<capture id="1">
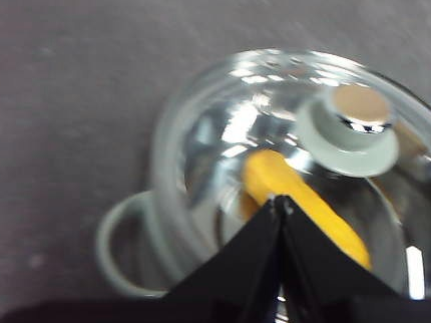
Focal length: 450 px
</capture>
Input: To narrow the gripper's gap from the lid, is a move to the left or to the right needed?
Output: Right.
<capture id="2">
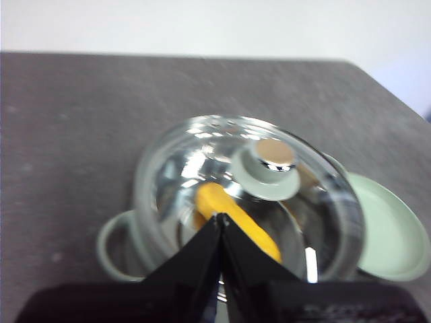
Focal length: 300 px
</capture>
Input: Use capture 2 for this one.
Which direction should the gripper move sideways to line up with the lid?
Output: Right.
